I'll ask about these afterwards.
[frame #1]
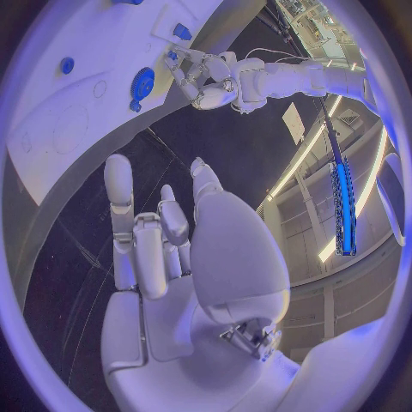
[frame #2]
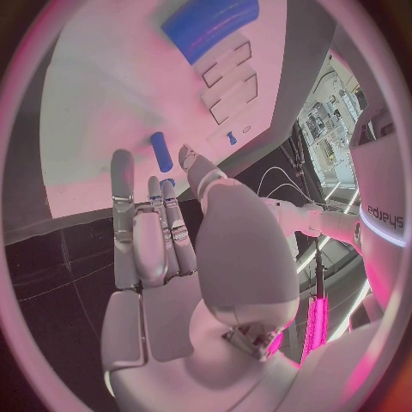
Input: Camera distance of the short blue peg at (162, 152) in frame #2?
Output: ~12.3 centimetres
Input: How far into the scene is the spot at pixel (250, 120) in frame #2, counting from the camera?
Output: ~20.9 centimetres
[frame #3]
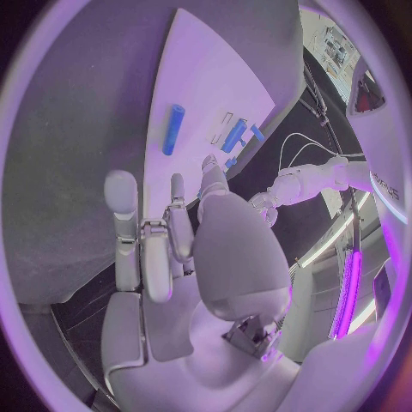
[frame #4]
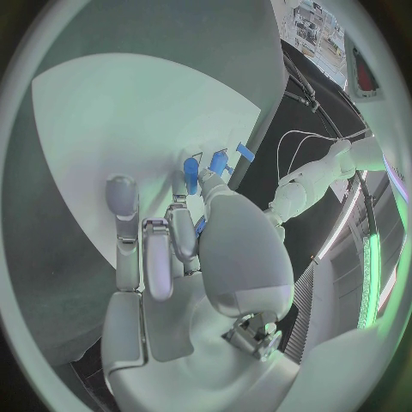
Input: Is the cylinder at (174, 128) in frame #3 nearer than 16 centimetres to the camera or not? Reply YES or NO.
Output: YES
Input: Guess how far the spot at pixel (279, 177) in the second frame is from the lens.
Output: ~65.8 centimetres
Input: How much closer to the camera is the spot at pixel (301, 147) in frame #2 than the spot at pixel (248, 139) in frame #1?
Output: 37.9 centimetres
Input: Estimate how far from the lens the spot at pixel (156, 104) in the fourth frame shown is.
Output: ~6.6 centimetres
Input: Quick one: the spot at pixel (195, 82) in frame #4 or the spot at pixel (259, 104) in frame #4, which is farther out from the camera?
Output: the spot at pixel (259, 104) in frame #4
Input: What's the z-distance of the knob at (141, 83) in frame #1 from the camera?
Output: ~15.7 centimetres
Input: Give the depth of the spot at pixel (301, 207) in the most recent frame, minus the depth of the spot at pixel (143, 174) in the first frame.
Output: -46.6 centimetres
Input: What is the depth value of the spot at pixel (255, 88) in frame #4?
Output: ~16.6 centimetres
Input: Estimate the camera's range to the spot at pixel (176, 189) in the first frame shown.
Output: ~88.7 centimetres
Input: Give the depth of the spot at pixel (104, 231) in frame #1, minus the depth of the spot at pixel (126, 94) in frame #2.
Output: 46.0 centimetres
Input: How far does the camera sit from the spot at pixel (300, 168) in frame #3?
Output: ~32.9 centimetres
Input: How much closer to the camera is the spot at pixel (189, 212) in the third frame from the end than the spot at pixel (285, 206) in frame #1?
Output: 174.1 centimetres
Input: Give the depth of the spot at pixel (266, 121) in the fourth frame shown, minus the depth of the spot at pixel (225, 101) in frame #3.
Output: 26.3 centimetres
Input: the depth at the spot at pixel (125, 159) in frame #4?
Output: ~7.1 centimetres
